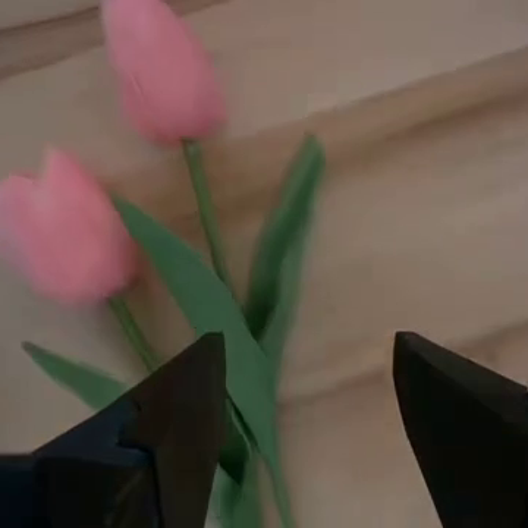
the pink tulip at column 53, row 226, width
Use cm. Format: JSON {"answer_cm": 3.3}
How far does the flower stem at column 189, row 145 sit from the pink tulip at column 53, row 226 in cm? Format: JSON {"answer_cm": 5.1}
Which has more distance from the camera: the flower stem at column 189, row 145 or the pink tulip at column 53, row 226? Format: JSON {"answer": "flower stem"}
